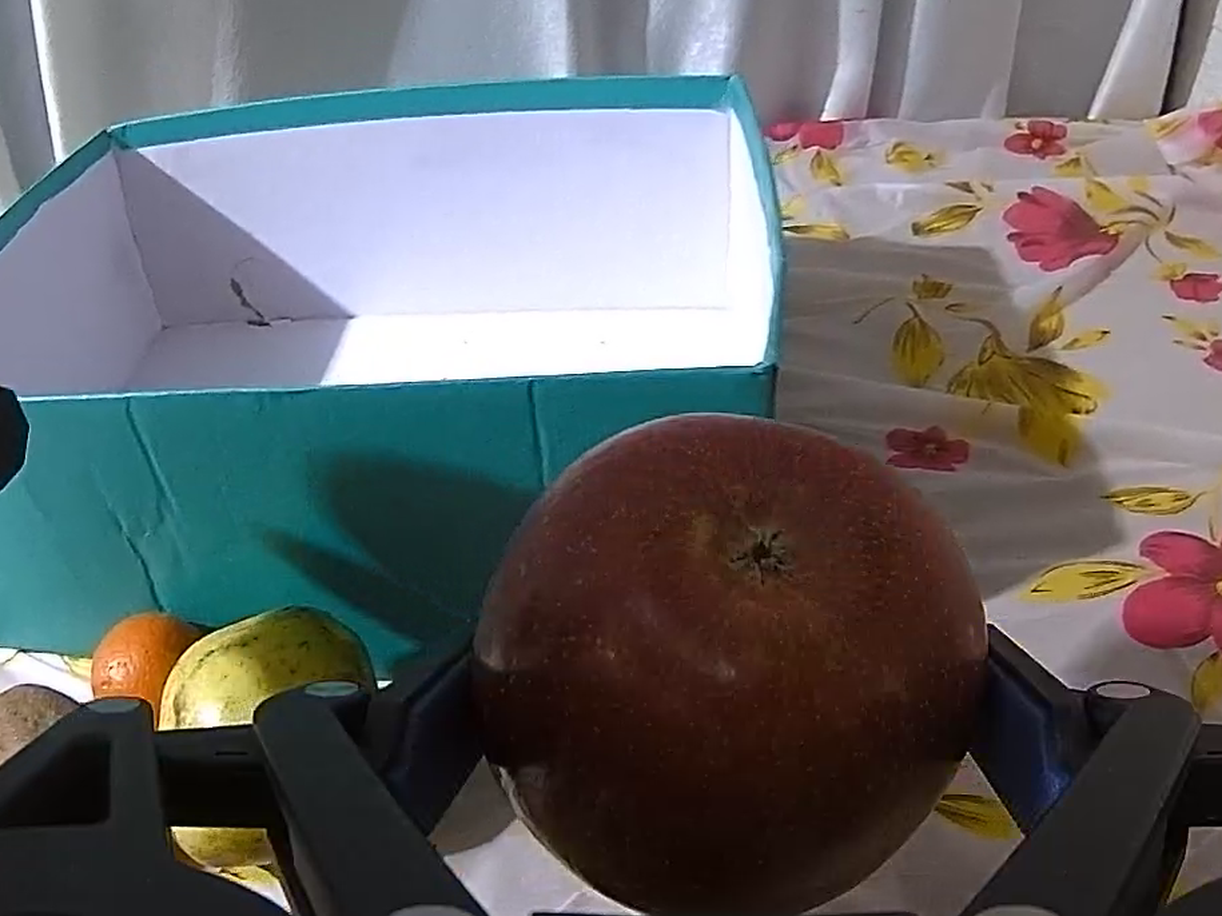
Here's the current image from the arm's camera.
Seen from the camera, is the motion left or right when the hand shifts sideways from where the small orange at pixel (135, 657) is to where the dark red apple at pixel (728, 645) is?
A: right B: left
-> A
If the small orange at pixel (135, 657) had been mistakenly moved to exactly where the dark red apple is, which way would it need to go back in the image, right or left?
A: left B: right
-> A
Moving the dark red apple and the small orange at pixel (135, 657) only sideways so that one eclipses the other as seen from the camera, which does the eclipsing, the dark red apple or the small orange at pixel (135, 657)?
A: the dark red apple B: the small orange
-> A
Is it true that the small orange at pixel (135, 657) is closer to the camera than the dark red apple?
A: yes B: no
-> B
